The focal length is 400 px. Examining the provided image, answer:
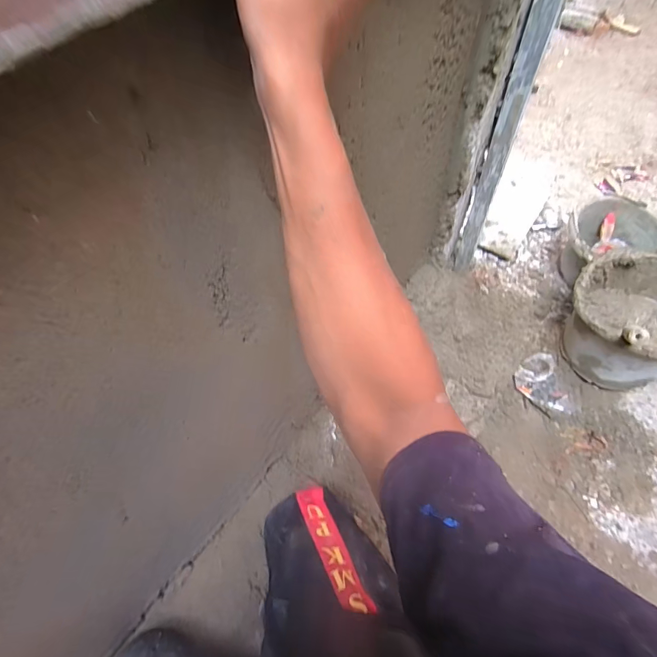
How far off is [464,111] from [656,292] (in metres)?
0.629

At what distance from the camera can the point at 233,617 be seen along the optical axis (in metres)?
0.704

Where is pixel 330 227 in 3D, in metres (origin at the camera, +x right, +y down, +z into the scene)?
(0.002, -0.065, 0.260)

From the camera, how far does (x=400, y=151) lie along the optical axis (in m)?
0.559

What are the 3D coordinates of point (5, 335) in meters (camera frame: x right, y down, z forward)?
(-0.201, 0.004, 0.265)

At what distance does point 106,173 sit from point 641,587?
1.020 metres

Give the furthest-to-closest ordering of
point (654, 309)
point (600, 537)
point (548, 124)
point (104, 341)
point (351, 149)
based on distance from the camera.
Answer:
1. point (548, 124)
2. point (654, 309)
3. point (600, 537)
4. point (351, 149)
5. point (104, 341)

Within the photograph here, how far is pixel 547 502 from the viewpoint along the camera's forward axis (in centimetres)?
79.1

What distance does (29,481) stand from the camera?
1.117 ft

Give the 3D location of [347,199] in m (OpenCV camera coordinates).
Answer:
(0.013, -0.083, 0.257)

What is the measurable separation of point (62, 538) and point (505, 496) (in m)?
0.428

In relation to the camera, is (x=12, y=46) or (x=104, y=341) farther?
(x=104, y=341)

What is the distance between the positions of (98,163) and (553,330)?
99.0cm

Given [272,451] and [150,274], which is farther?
[272,451]

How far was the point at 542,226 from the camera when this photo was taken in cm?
112.0

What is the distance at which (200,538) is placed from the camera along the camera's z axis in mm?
719

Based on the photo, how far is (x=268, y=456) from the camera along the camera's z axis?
78.6 centimetres

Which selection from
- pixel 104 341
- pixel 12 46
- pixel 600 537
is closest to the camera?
pixel 12 46

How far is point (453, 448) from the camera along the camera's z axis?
24.0cm

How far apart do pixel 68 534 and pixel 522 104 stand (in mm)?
849

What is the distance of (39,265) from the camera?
258 mm

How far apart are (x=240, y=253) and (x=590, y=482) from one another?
0.841 metres

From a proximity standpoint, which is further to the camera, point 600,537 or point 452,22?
point 600,537
